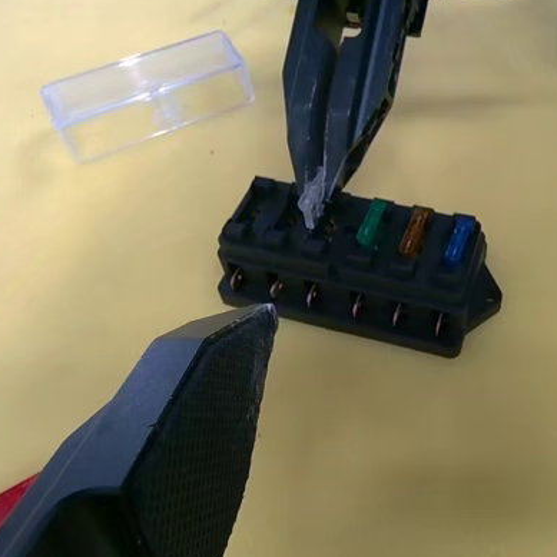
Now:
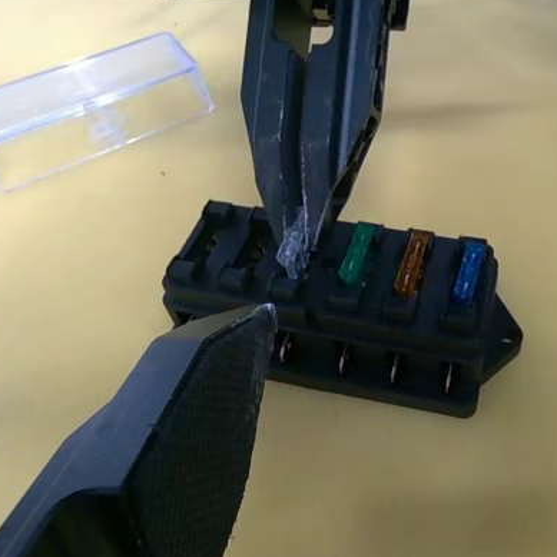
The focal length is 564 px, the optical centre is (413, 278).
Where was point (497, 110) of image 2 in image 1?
[502, 109]
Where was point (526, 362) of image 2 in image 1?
[506, 320]
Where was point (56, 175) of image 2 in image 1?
[124, 150]
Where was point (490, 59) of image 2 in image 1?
[500, 62]
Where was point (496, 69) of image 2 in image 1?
[504, 71]
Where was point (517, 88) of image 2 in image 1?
[522, 89]
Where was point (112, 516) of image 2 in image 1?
on the gripper
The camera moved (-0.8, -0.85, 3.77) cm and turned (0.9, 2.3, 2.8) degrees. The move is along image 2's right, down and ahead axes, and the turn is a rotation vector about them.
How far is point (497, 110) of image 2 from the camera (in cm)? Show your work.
In image 1: (502, 109)
Lens distortion: small
Corrected for the turn = (502, 109) rotated by (-0.9, -2.3, -2.8) degrees = (471, 116)
Shift in x = 471 − 497 = -26 px
Pixels from centre = 471 − 413 = 58 px
Depth = (focal length × move right − pixels from centre × move ahead) / shift = (564 × (-0.8) − 58 × 3.77) / (-26) = (-451.2 − 218.66) / (-26) = -669.86 / (-26) = 25.8 cm
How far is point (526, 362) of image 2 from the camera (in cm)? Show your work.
In image 1: (506, 320)
Lens distortion: small
Corrected for the turn = (506, 320) rotated by (-0.9, -2.3, -2.8) degrees = (485, 325)
Shift in x = 485 − 526 = -41 px
Pixels from centre = 485 − 413 = 72 px
Depth = (focal length × move right − pixels from centre × move ahead) / shift = (564 × (-0.8) − 72 × 3.77) / (-41) = (-451.2 − 271.44) / (-41) = -722.64 / (-41) = 17.6 cm
